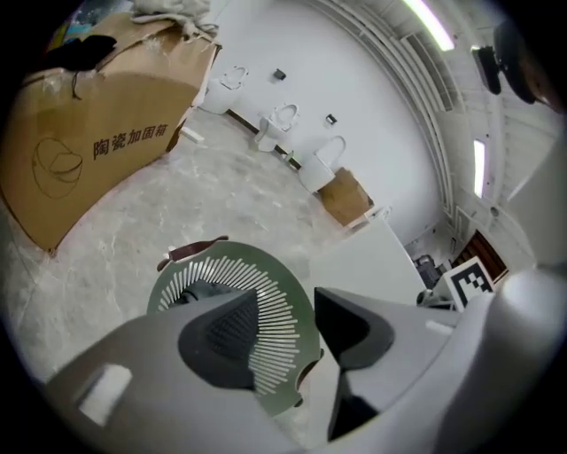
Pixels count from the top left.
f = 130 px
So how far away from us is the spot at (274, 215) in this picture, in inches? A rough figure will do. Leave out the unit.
38

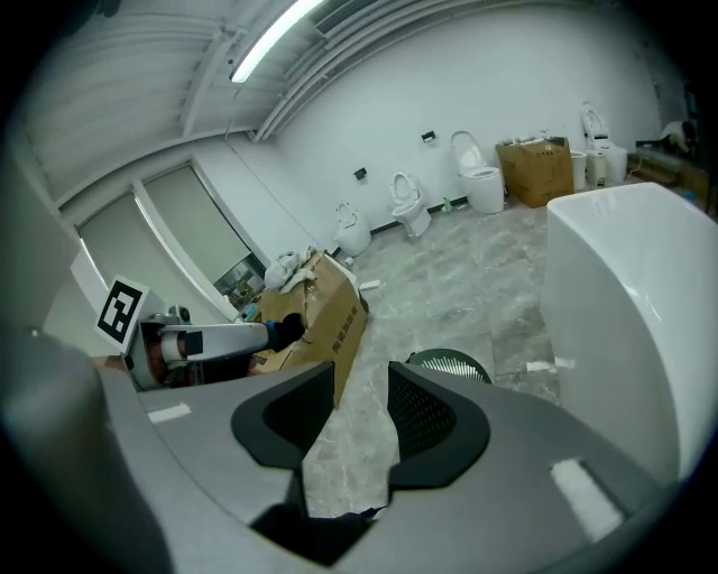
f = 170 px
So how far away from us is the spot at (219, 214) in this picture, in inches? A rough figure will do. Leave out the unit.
68

